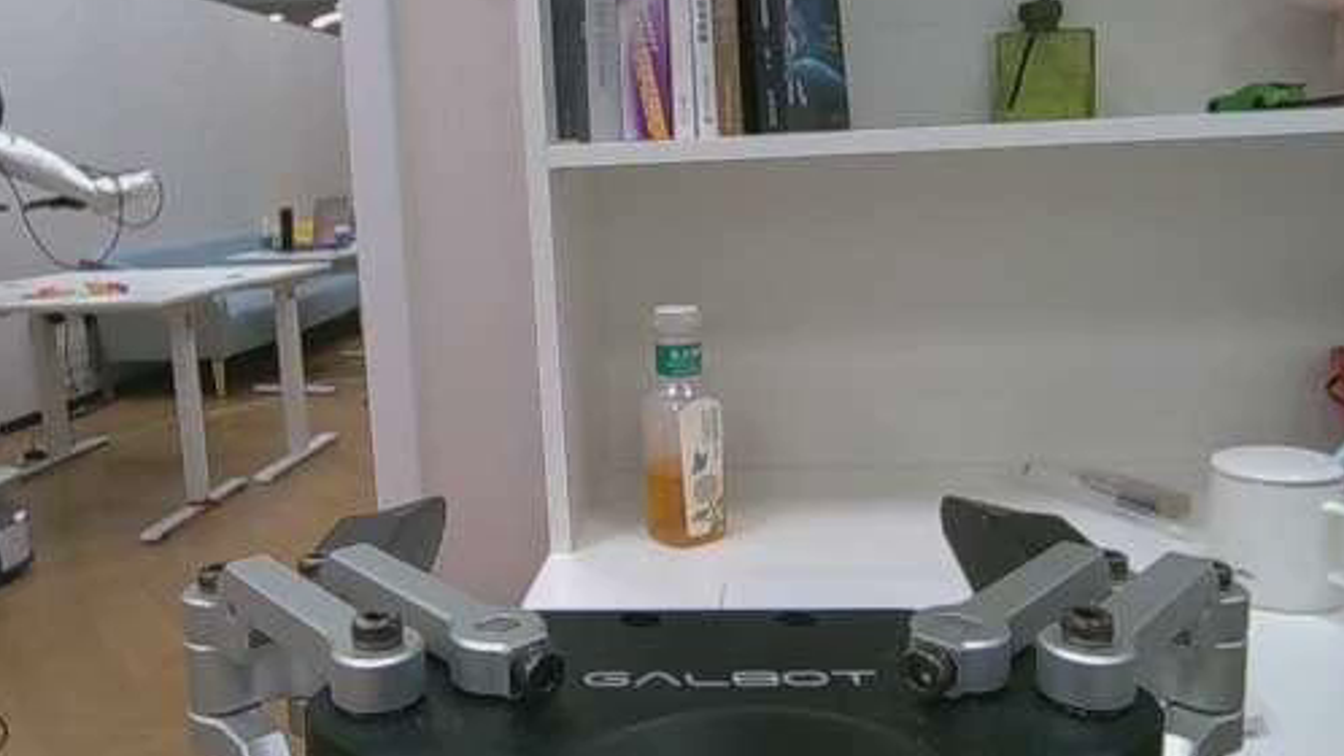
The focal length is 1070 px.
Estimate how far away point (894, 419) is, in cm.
110.8
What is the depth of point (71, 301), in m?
2.97
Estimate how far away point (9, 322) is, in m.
4.44
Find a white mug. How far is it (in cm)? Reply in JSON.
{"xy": [1304, 549], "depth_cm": 72.0}
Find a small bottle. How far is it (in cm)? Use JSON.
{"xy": [681, 414], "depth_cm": 89.3}
